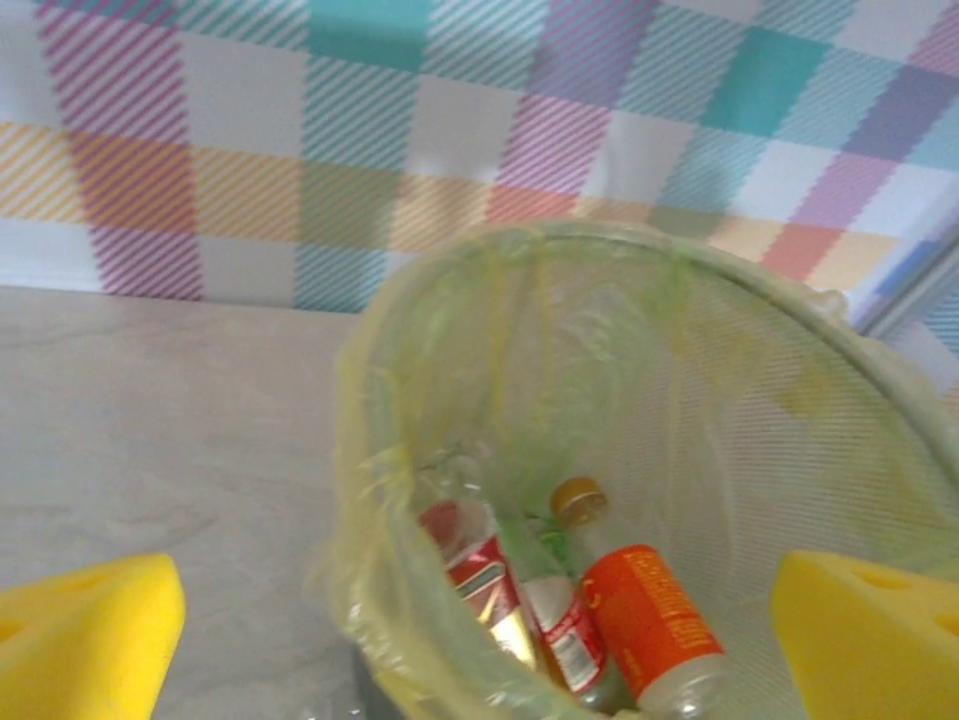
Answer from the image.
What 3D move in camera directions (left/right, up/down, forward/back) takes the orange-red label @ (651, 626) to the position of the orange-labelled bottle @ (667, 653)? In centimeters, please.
right 0.5, down 0.9, back 1.3

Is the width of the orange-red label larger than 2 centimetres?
Yes.

